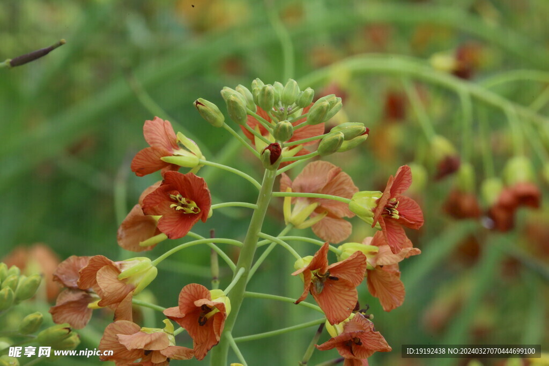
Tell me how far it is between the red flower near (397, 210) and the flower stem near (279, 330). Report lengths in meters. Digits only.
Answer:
0.039
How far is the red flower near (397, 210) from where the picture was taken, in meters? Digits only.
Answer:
0.202
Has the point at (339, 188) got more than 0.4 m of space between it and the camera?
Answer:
No
